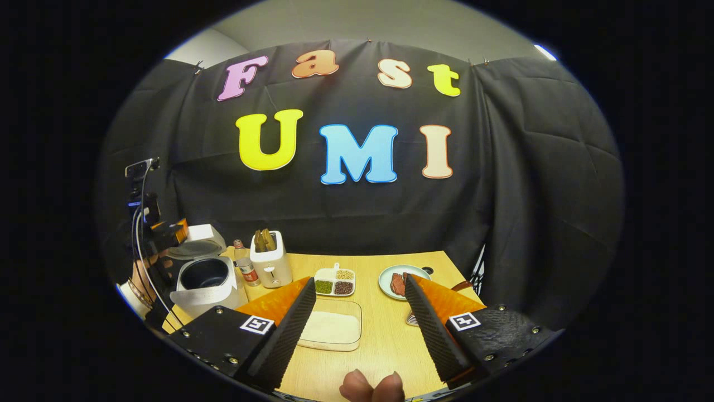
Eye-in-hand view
Query: At what distance from the camera does pixel (239, 109) appear? [centimeters] Use a full sentence.
Result: The photo places pixel (239, 109) at a depth of 58.3 cm.
Query: Pixel (358, 288) and pixel (466, 245): how much farther off is the second one? [centimeters] Use a full sentence.
Result: Pixel (466, 245) is more remote from the camera than pixel (358, 288) by 27.3 cm.
Query: depth from camera for pixel (232, 113)
[centimeters] Use a full sentence.
Result: Pixel (232, 113) is at a depth of 58.2 cm.
Query: From the camera's point of view, is pixel (259, 100) or pixel (479, 202) farther away? Use a full sentence.
Result: Depth comparison of pixel (479, 202) and pixel (259, 100): the farther is pixel (479, 202).
Query: the depth at pixel (370, 216)? [centimeters] Use a full sentence.
Result: In camera coordinates, pixel (370, 216) has a depth of 83.8 cm.
Query: Find the real distance, not the image one, between pixel (479, 202) and pixel (259, 100). [centimeters] Use a full sentence.
Result: As the crow flies, pixel (479, 202) to pixel (259, 100) is 124.6 cm.
Query: Find the real distance, not the image one, between pixel (358, 288) and pixel (370, 216). [centimeters] Use a full sentence.
Result: Measured point to point, pixel (358, 288) and pixel (370, 216) are 38.6 cm apart.
